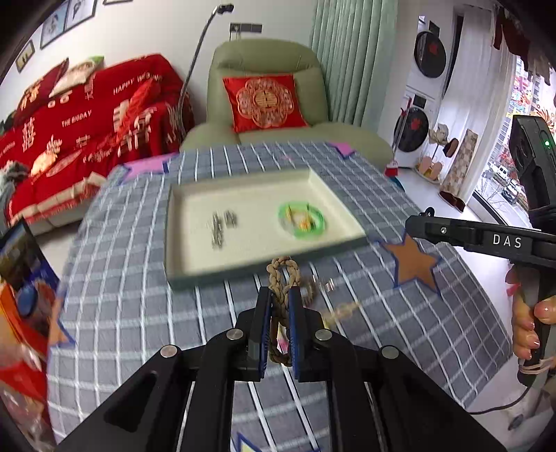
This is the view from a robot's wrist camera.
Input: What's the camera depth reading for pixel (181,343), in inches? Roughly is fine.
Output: About 8in.
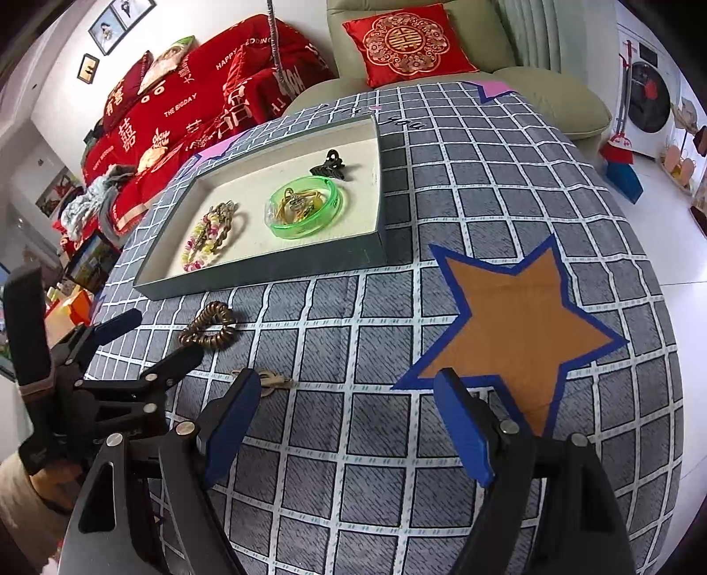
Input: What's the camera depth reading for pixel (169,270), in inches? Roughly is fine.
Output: About 11in.
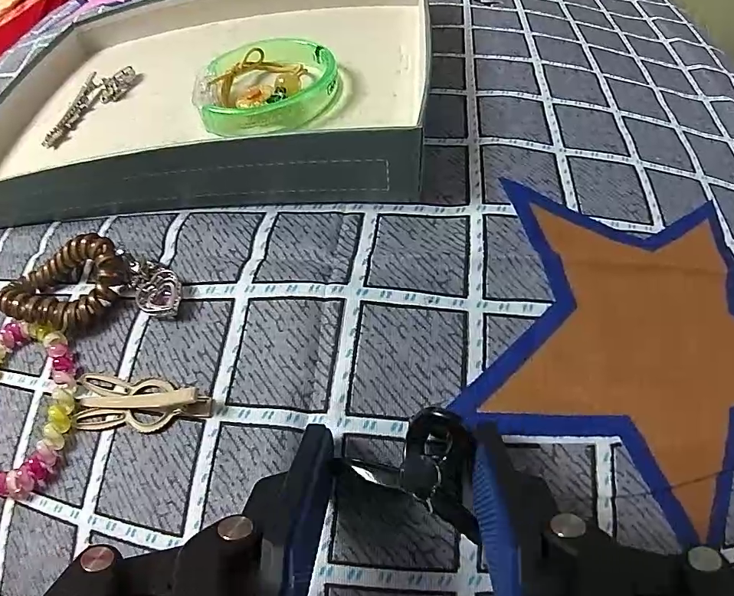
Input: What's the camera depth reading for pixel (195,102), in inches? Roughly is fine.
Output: About 8in.
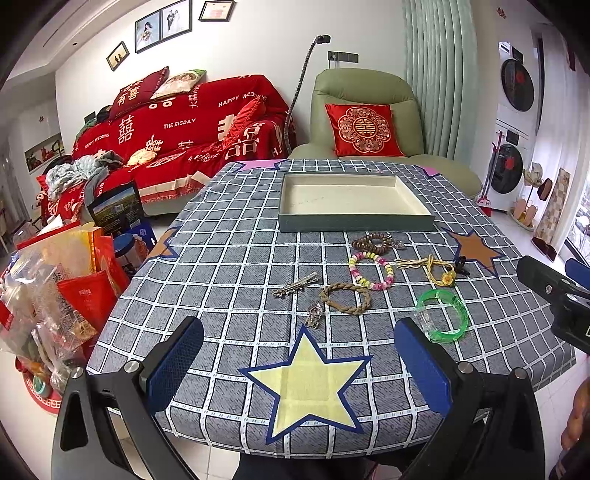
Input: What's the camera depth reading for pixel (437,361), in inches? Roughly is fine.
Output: About 3in.
